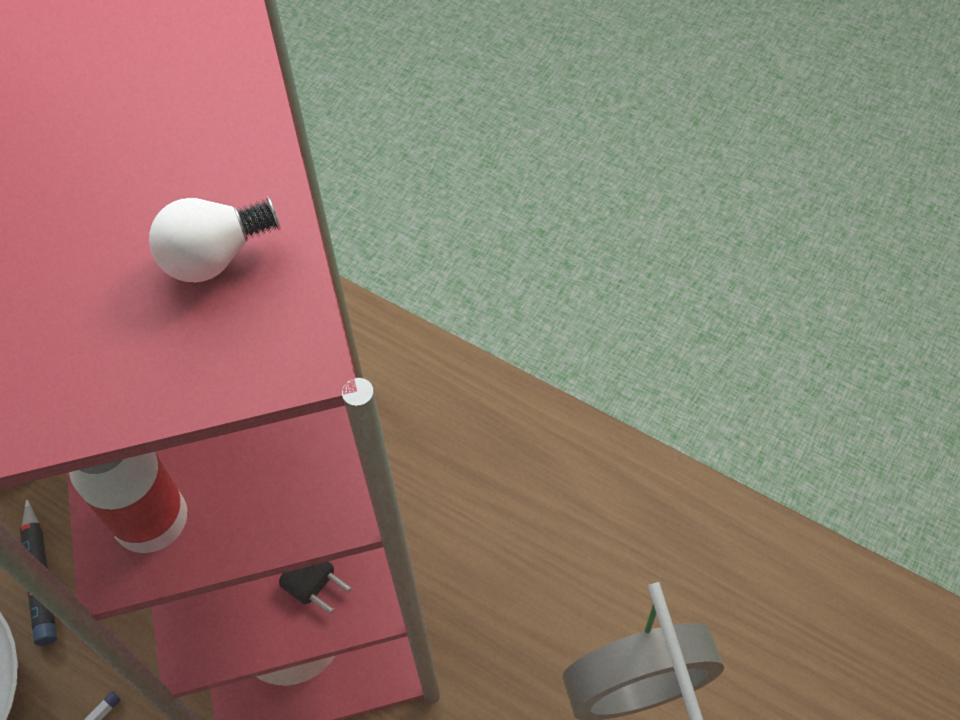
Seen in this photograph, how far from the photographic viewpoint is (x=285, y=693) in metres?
0.916

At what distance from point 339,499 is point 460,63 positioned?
1748mm

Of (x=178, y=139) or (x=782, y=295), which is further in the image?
(x=782, y=295)

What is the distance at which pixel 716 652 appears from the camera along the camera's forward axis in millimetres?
679

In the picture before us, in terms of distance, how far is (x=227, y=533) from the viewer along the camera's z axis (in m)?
0.630

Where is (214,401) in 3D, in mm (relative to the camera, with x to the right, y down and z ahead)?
(-114, 18, 482)

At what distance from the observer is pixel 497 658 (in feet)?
3.071

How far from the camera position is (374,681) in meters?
0.920

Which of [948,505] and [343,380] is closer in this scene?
[343,380]

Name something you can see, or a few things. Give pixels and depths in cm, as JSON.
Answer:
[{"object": "bottle", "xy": [134, 501], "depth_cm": 57.4}]

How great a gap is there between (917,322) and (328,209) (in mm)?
1062

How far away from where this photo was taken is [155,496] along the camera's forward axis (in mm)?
587

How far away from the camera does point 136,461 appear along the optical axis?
1.850ft

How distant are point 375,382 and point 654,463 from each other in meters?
0.276

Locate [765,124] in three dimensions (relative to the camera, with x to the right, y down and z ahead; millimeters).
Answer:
(549, -452, 2146)

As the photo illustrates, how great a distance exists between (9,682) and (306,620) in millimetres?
306

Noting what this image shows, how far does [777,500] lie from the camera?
1746 mm
